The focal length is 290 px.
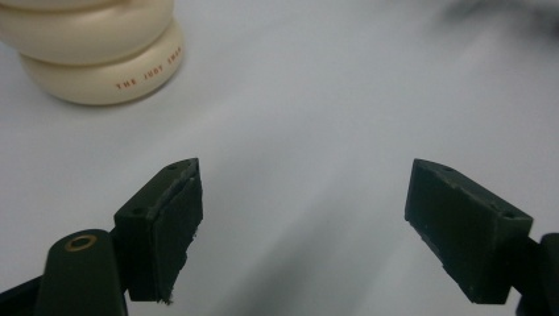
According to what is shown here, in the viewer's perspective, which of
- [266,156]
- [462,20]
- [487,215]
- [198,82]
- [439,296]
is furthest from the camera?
[462,20]

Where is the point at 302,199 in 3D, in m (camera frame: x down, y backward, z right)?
(0.024, -0.166, 0.014)

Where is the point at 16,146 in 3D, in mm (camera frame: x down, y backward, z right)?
(-6, -170, -157)

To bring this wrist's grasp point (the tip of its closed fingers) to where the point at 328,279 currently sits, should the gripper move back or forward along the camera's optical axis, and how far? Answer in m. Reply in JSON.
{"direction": "forward", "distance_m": 0.030}

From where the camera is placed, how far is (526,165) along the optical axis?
0.194 m

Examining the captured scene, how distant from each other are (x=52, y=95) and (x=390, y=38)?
27.9cm

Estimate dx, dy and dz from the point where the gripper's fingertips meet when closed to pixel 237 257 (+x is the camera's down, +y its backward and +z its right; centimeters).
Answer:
(4.4, -3.2, -3.1)

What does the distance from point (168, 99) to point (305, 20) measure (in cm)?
15.3

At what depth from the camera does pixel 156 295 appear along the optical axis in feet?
0.219

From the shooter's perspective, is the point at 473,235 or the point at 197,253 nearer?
the point at 473,235

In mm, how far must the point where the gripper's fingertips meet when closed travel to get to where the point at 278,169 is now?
64

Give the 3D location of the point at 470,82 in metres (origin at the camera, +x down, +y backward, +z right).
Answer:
(-0.064, -0.239, 0.162)

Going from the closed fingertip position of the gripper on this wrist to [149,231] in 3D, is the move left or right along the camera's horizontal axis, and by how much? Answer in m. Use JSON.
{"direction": "left", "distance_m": 0.040}

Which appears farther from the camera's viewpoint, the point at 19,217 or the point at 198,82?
the point at 198,82

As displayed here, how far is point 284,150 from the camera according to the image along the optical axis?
0.603ft

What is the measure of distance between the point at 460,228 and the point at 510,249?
11mm

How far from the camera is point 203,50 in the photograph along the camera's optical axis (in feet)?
0.765

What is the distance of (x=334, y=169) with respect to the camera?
17.9 centimetres

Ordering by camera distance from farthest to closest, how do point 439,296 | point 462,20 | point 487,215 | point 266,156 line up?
point 462,20 > point 266,156 > point 439,296 > point 487,215

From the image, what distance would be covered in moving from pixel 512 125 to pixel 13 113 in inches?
13.76

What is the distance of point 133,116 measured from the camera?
0.190 meters

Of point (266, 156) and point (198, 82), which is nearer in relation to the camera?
point (266, 156)

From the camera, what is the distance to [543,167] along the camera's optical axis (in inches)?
7.64

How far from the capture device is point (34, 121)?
18.1cm

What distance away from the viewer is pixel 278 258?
0.480 ft

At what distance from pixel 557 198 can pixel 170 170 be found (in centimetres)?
23.2

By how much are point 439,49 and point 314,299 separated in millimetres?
249
